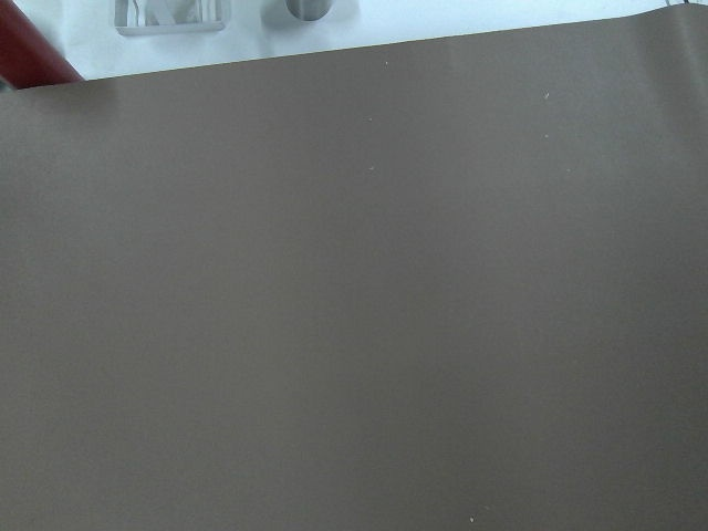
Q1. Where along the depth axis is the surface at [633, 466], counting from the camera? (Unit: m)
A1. About 0.442 m

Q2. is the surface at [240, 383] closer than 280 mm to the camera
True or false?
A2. False

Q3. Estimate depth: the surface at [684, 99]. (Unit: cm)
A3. About 51.1 cm

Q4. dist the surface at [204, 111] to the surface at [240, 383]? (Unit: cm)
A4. About 26.3 cm

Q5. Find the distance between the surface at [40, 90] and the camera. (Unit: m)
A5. About 0.503 m

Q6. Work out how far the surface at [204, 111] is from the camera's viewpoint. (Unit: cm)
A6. About 50.1 cm

